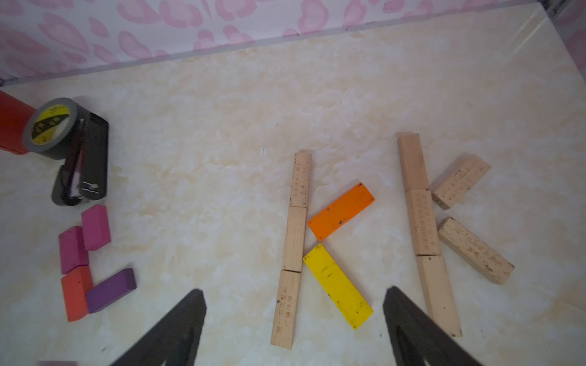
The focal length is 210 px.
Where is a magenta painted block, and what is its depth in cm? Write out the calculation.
Location: (94, 216)
Edges: (92, 206), (98, 248)
Size in pixels = sqrt((98 - 92)^2 + (248 - 206)^2) = 42 px
True size ≈ 6.3 cm
Distance = focal length * true size / size in pixels = 210 * 6.3 / 42 = 31.5 cm
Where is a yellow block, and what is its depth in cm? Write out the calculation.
Location: (346, 298)
Edges: (328, 293), (347, 278)
Size in pixels = sqrt((347 - 328)^2 + (293 - 278)^2) = 24 px
True size ≈ 2.8 cm
Distance = focal length * true size / size in pixels = 210 * 2.8 / 24 = 24.5 cm
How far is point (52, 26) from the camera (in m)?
0.401
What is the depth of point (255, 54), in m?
0.395
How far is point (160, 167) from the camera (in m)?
0.346
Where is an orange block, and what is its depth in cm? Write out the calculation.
Location: (357, 199)
Edges: (313, 232), (368, 190)
Size in pixels = sqrt((368 - 313)^2 + (232 - 190)^2) = 69 px
True size ≈ 8.9 cm
Distance = focal length * true size / size in pixels = 210 * 8.9 / 69 = 27.1 cm
